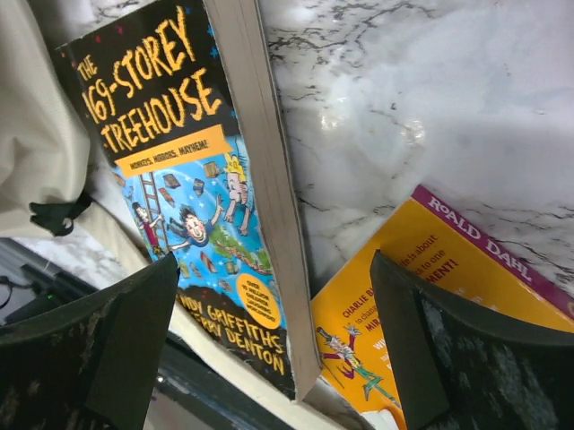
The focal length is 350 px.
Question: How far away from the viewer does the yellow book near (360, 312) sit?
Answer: 6.6 inches.

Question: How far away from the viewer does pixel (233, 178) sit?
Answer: 6.0 inches.

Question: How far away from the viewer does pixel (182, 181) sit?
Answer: 7.0 inches.

